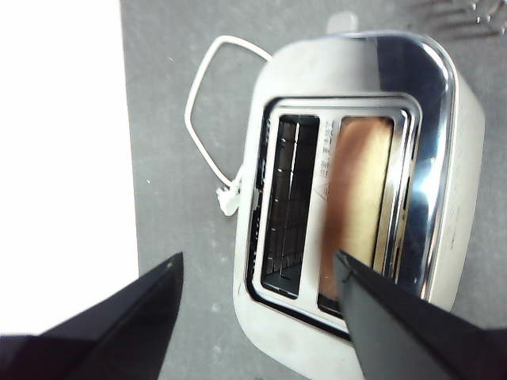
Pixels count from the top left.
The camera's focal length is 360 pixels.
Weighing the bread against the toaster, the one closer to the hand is the bread.
